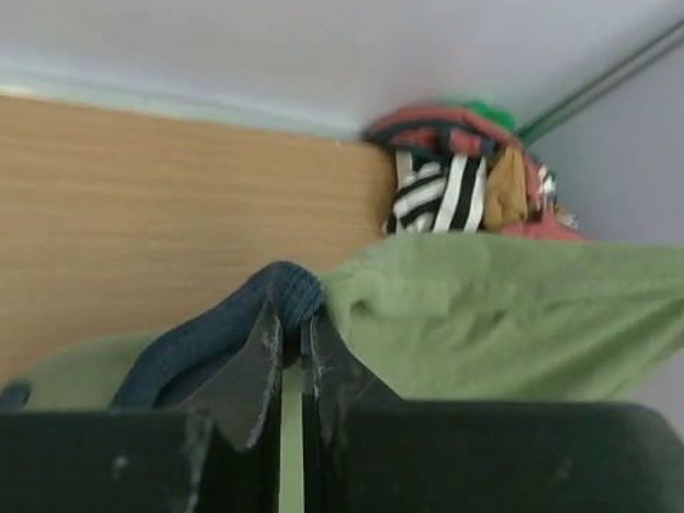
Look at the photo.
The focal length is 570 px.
From where this photo was taken, how far away is pixel 257,390? (in cm) A rough figure will do. Answer in a sentence.
Answer:
Pixel 257,390 has a depth from the camera of 9 centimetres.
What distance is pixel 377,19 from the camera at? (in cm) A rough figure will do. Answer in a sentence.
Answer:
Pixel 377,19 lies at roughly 66 centimetres from the camera.
How much greater is the camera distance to pixel 624,82 than to pixel 502,29? (in cm) A rough figure will do. Answer in a sentence.
Answer:
Behind pixel 502,29, at a greater camera distance, sits pixel 624,82, by 13 centimetres.
Tell me the distance from the viewpoint to pixel 359,388. (in cm) A rough figure will do. Answer in a sentence.
Answer:
In camera coordinates, pixel 359,388 has a depth of 9 centimetres.
between pixel 335,367 and pixel 367,170 which is further from camera
Answer in a sentence.
Answer:
In terms of distance to the camera, between pixel 335,367 and pixel 367,170 the larger belongs to pixel 367,170.
Estimate the distance that separates pixel 359,388 and pixel 377,19. (in cm) A rough figure will do. Answer in a sentence.
Answer:
The segment joining pixel 359,388 and pixel 377,19 has a length of 65 centimetres.
